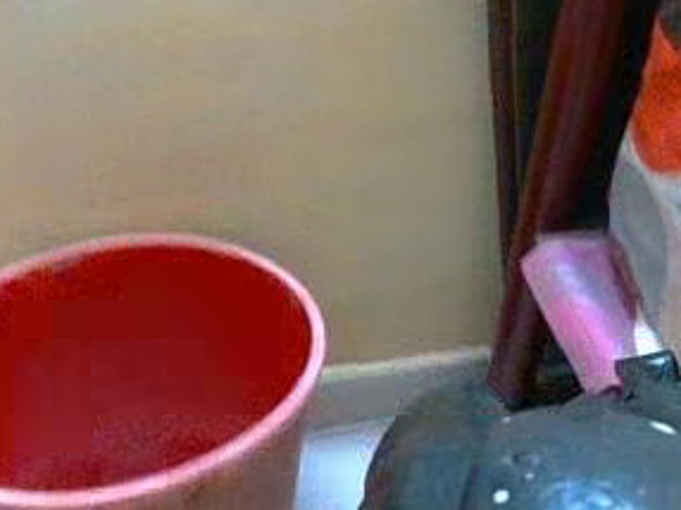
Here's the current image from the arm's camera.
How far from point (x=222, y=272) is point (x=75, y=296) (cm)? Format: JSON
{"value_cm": 12.2}
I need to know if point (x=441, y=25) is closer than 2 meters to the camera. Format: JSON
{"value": true}
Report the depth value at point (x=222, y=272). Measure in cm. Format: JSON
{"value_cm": 82.7}
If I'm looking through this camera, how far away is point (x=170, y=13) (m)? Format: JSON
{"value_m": 0.744}
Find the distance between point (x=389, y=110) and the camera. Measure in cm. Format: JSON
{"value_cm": 82.1}
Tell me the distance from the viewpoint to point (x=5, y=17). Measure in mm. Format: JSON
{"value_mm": 731}
